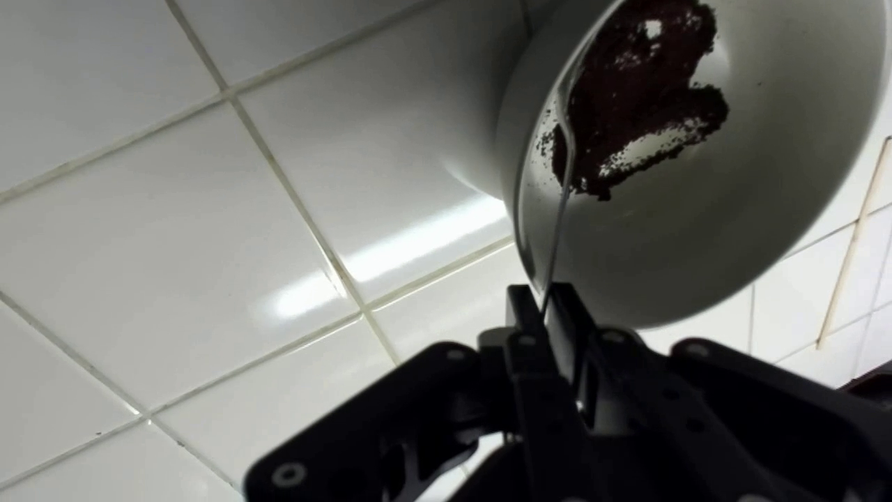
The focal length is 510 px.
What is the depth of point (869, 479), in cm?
8.9
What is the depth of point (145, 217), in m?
0.196
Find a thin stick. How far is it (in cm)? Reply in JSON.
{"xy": [856, 232], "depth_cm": 33.7}
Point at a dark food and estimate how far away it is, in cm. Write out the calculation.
Pixel: (636, 100)
Edge pixels: (569, 102), (721, 94)
Size in the image = √((721 - 569)² + (102 - 94)²) = 152 px
Physical size ≈ 6.7 cm
Depth = focal length · physical size / size in the image = 510 · 6.7 / 152 = 22.5 cm
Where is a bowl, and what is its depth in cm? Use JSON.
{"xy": [664, 248], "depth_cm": 23.6}
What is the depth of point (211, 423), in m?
0.262
